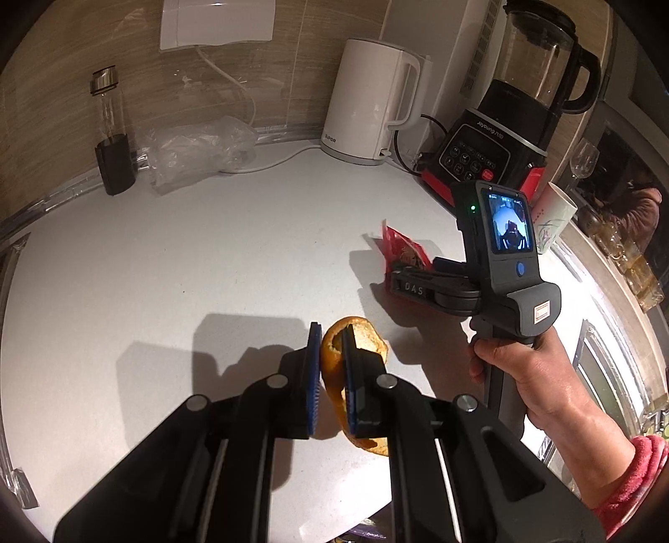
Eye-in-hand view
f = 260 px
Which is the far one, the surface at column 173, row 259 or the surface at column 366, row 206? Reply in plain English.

I'd go with the surface at column 366, row 206.

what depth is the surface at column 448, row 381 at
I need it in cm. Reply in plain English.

Its depth is about 21.6 cm.

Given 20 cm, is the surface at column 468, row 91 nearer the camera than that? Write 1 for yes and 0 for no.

0

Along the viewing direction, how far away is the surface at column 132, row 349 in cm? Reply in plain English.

17.8 cm or so.

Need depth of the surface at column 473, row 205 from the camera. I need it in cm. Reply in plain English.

It's 16.0 cm away.

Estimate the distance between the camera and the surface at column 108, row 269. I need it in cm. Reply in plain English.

It's roughly 22.3 cm from the lens.

